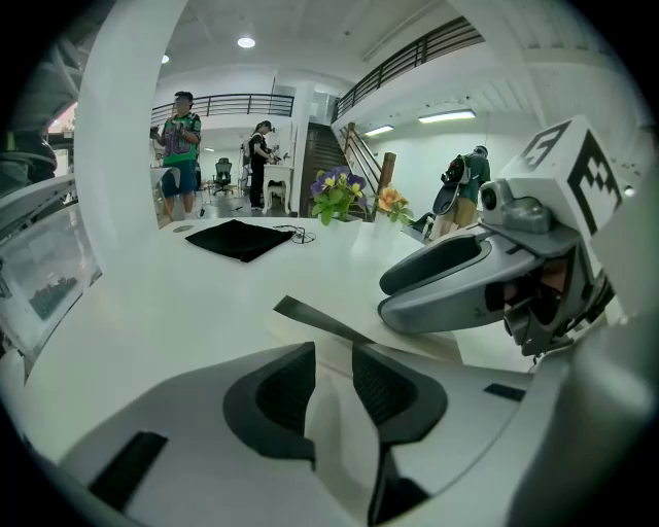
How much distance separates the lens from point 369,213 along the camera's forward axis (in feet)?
9.16

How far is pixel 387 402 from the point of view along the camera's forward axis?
60 millimetres

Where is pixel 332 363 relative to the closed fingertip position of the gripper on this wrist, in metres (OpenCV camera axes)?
(-0.007, 0.027, 0.007)

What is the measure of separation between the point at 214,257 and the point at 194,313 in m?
0.12

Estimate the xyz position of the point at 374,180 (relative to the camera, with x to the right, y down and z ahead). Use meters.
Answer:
(0.854, -1.695, 2.793)

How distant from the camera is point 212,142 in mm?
3621

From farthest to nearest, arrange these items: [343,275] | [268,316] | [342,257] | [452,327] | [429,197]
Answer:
[429,197] > [342,257] > [343,275] > [268,316] > [452,327]

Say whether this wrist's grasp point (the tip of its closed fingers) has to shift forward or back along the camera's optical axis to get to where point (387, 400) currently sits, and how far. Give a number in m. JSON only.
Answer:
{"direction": "back", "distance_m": 0.050}

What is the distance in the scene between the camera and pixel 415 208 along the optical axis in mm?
2998

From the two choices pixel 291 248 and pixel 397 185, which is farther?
pixel 397 185

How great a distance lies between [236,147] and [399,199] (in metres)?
6.09

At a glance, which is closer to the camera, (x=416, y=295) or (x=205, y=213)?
(x=416, y=295)

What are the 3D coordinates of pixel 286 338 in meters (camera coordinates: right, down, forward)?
(-0.040, 0.065, 0.132)

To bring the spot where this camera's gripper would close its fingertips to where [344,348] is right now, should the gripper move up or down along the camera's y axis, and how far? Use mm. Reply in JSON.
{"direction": "down", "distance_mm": 21}

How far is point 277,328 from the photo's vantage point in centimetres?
13.8

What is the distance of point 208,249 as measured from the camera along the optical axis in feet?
0.78

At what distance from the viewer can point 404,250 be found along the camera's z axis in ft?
1.24

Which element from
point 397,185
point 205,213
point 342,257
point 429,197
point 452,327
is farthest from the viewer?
point 397,185

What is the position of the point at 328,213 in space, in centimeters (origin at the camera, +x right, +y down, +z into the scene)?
(-0.3, -8.3, 23.6)

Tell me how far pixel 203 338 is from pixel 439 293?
0.19m

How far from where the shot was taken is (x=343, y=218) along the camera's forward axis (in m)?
0.26

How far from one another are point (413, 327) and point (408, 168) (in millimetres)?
4125

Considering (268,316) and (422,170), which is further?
(422,170)

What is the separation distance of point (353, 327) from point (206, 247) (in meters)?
0.28

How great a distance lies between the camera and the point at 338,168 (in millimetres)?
249

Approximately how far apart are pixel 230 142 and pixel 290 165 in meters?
4.13

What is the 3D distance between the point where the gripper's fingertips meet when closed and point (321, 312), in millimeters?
58
